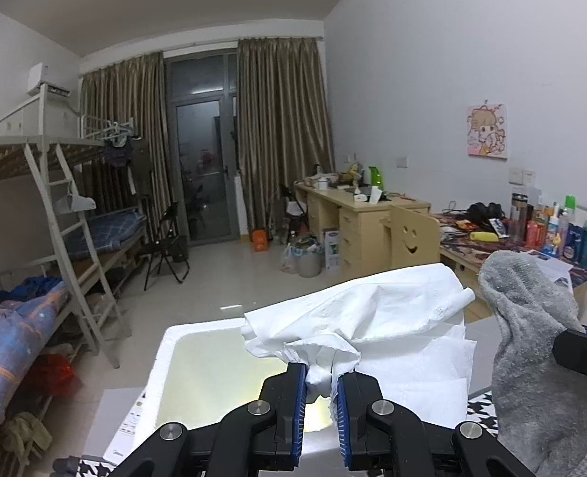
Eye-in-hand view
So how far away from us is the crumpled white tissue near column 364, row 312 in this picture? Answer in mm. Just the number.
119
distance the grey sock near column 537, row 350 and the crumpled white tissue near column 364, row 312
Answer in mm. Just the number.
93
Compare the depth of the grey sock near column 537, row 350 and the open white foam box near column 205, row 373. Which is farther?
open white foam box
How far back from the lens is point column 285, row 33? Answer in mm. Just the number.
3180
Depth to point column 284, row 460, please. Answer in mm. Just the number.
58
